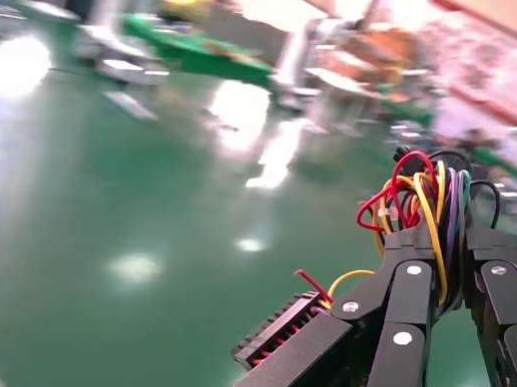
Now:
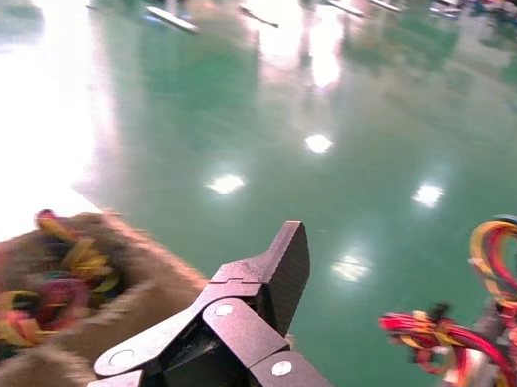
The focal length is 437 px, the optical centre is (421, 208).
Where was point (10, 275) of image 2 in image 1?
out of view
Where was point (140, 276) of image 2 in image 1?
out of view
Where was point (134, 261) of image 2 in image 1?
out of view
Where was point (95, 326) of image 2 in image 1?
out of view
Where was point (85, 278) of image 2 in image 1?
out of view
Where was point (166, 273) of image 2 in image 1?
out of view
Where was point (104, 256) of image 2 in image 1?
out of view
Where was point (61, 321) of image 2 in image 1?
out of view
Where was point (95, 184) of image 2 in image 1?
out of view
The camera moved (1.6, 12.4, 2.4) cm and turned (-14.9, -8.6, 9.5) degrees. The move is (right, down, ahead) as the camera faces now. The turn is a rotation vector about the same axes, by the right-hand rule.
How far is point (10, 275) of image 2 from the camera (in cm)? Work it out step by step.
Same point in image 1: out of view, so can't triangulate
Depth: about 37.0 cm
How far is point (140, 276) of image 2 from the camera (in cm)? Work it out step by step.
Same point in image 1: out of view, so can't triangulate
Depth: about 40.9 cm
